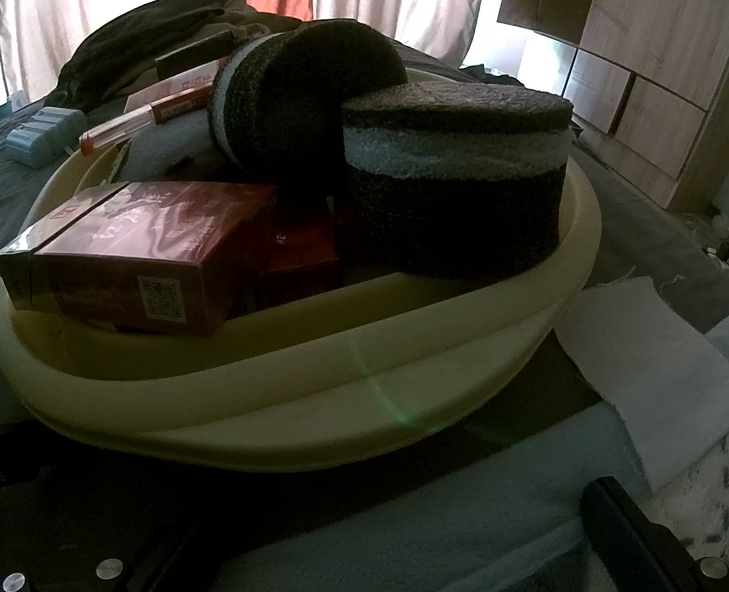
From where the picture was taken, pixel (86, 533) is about 8.7 centimeters away.
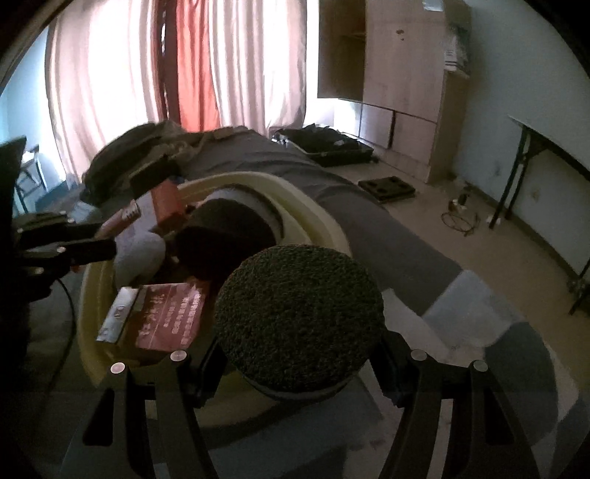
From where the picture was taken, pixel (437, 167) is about 136.6 centimeters away.
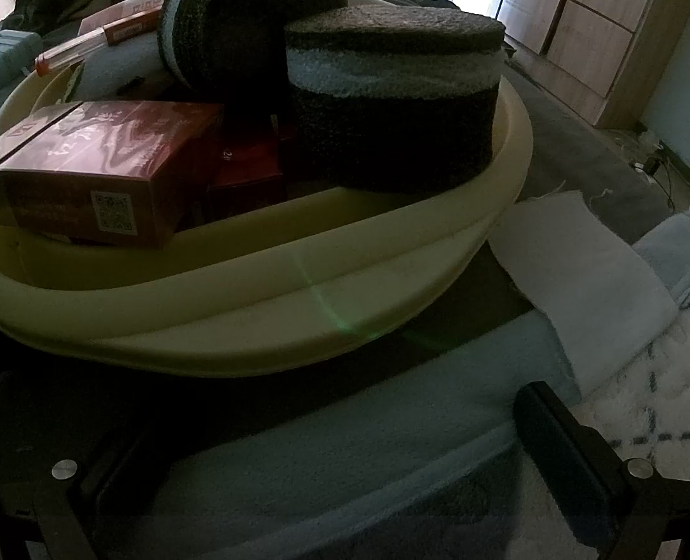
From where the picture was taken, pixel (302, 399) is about 10.5 centimeters away.
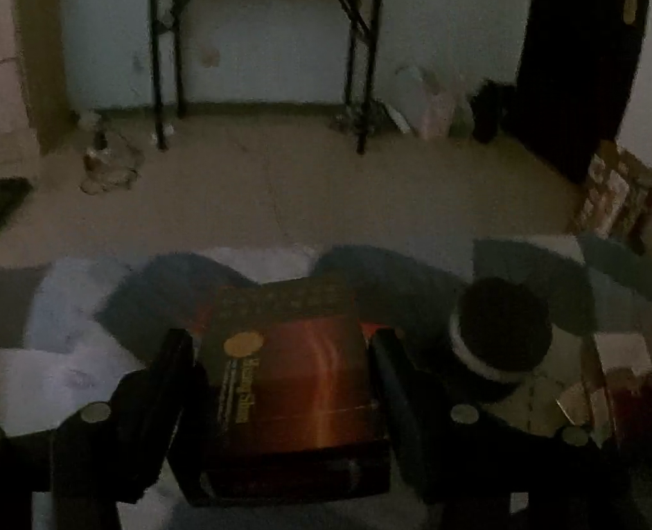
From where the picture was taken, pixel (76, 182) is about 121.1 centimeters away.
